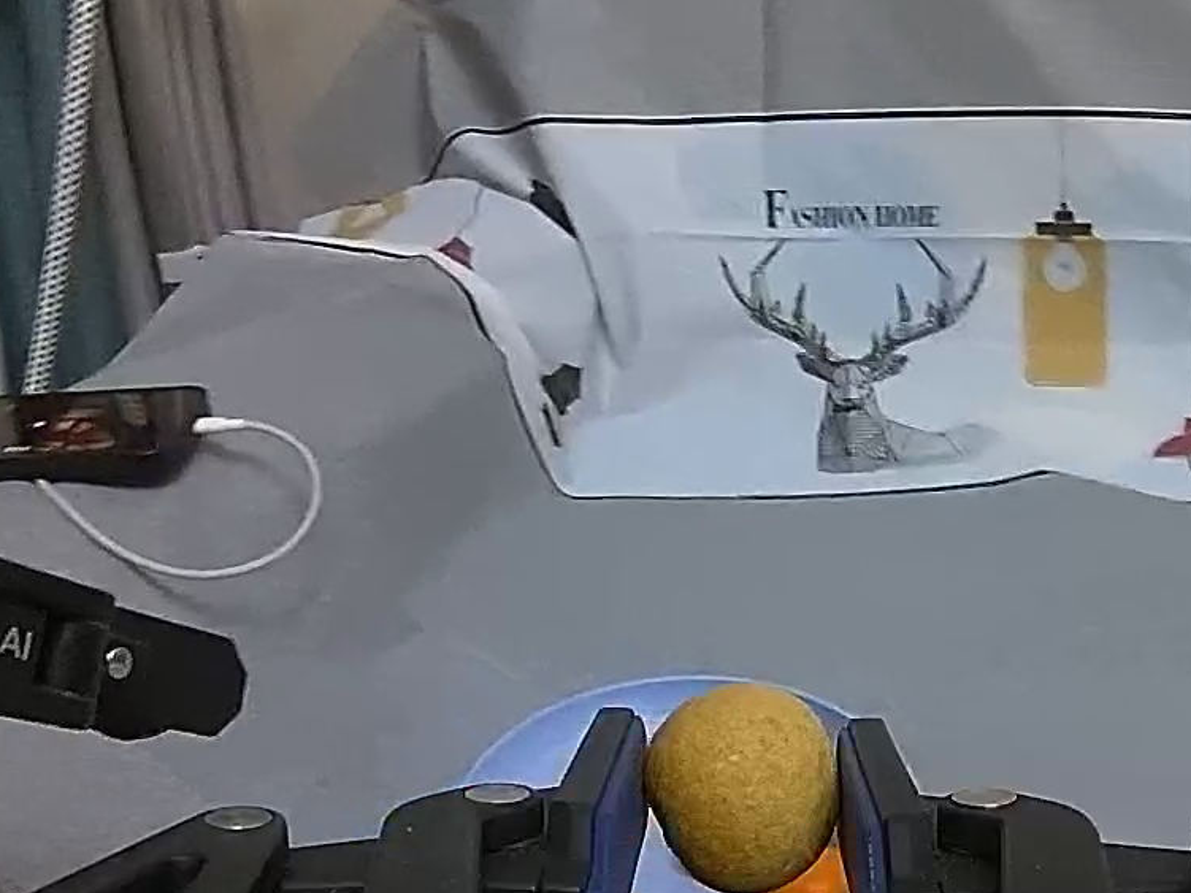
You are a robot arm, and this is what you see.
Setting something down next to the yellow fruit at 741,758 but not between the black phone at 62,436 and the yellow fruit at 741,758, which side of the yellow fruit at 741,758 should it go, left or right? -> right
After img = np.flipud(img), which side of the yellow fruit at 741,758 is the black phone at 62,436 on, right or left? -> left
Treating the picture as a map oriented with north at the top, which is further south: the yellow fruit at 741,758 or the black phone at 62,436? -> the yellow fruit
